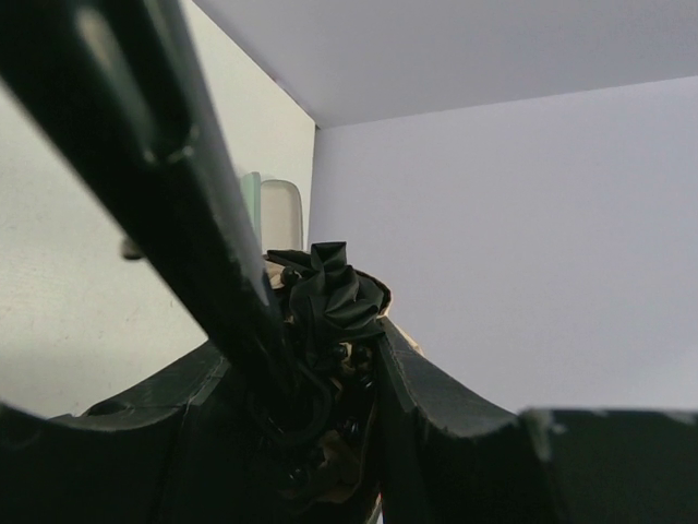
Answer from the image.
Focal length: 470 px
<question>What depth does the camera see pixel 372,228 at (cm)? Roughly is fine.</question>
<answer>88</answer>
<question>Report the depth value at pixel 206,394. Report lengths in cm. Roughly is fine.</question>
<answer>8</answer>
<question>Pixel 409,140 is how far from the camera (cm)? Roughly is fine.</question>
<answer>89</answer>
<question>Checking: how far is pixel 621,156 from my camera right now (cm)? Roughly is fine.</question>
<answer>74</answer>
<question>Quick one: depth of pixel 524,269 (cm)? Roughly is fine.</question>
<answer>77</answer>
